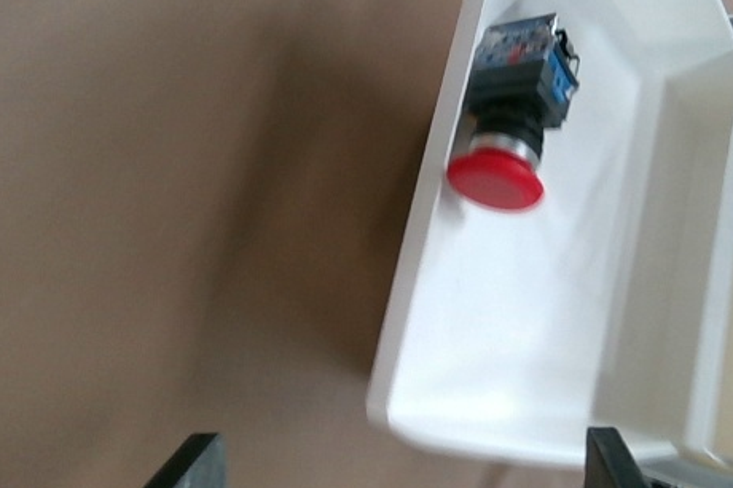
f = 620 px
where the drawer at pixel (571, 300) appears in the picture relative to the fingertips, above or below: above
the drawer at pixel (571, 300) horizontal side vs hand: right
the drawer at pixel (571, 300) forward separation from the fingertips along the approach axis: 200 millimetres
